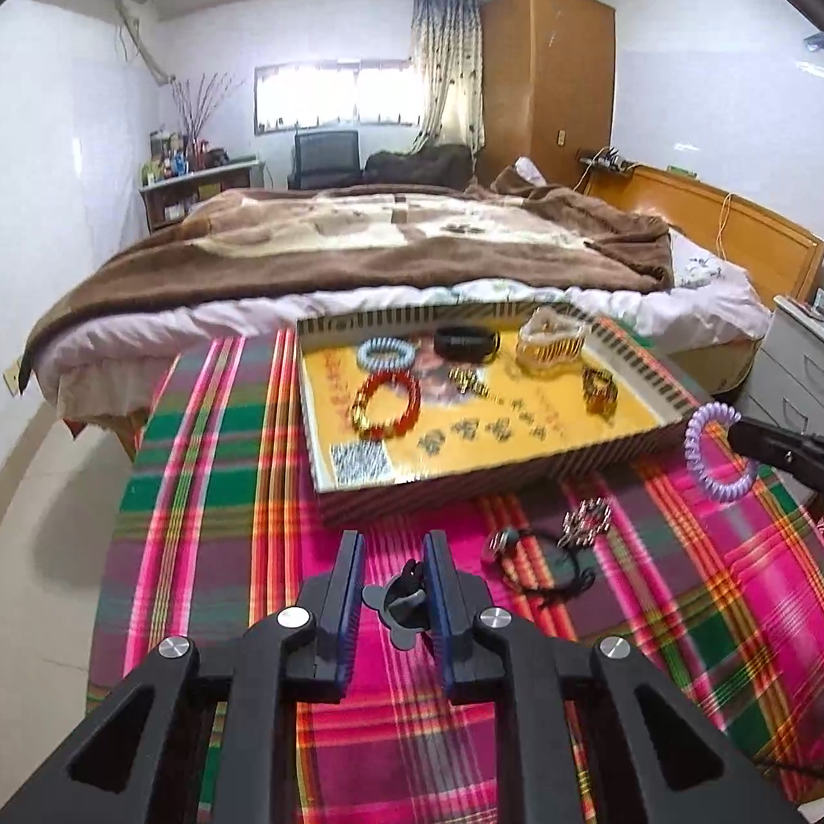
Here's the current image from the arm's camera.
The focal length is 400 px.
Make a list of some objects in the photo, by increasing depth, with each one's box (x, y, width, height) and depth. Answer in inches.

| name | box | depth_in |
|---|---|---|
| black bracelet | [482, 527, 114, 76] | 8.2 |
| silver chain bracelet | [557, 498, 54, 51] | 9.0 |
| red bead bracelet | [350, 370, 71, 71] | 11.2 |
| gold bracelet | [449, 367, 56, 38] | 13.3 |
| black bracelet | [433, 326, 67, 38] | 14.2 |
| light blue hair tie | [357, 337, 59, 37] | 14.8 |
| brown blanket | [20, 169, 653, 220] | 30.2 |
| black office chair | [288, 130, 74, 60] | 81.2 |

